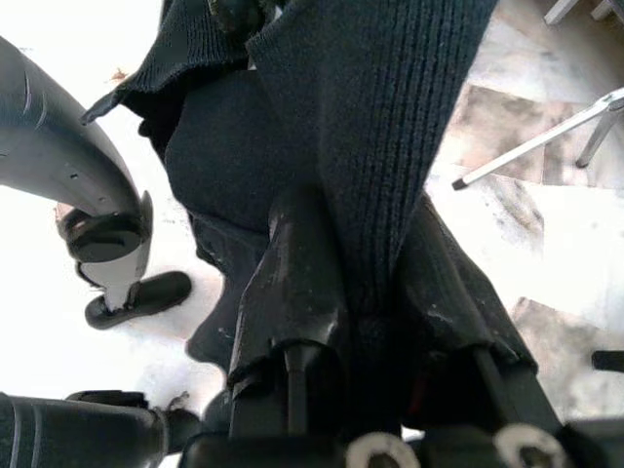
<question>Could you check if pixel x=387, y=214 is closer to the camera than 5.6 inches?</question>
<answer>Yes.</answer>
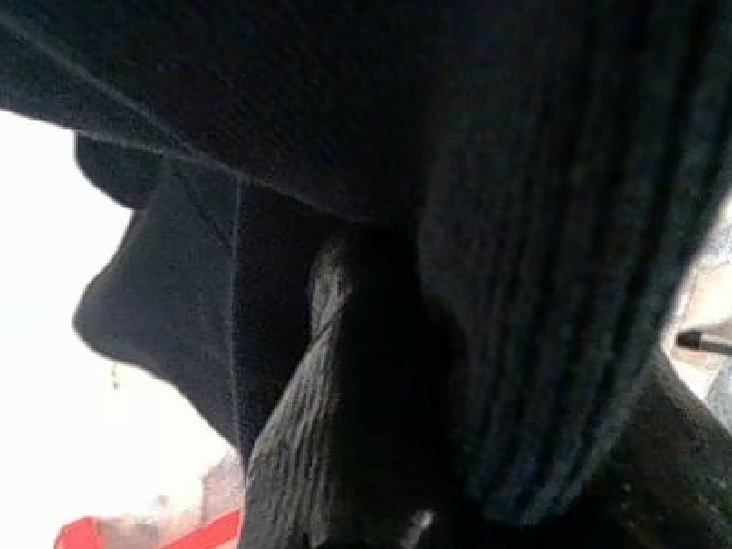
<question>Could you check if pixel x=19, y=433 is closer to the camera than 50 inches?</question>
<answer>Yes.</answer>
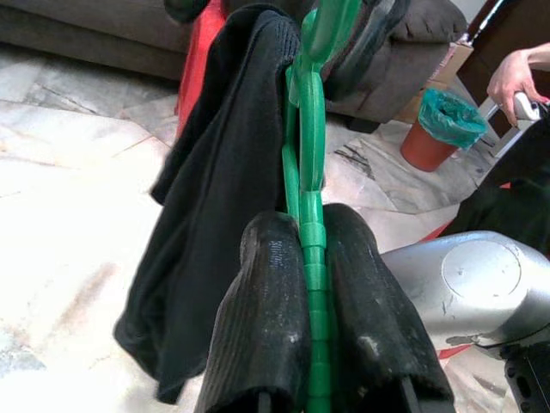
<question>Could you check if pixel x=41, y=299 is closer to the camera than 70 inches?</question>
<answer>Yes.</answer>
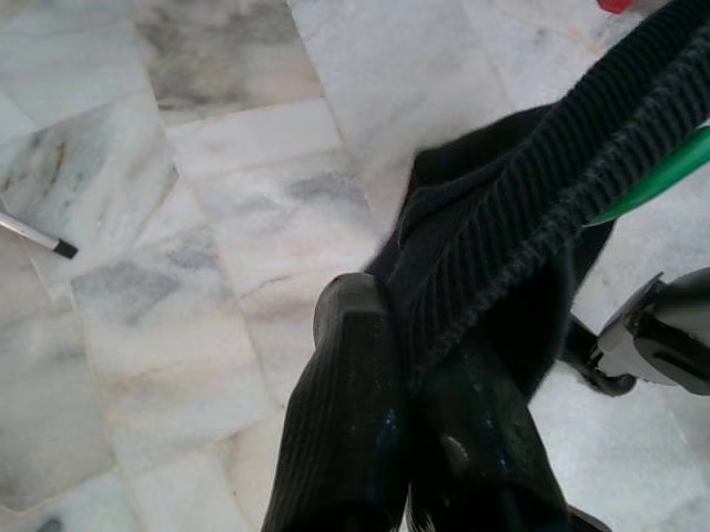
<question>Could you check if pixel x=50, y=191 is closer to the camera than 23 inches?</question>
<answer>No.</answer>
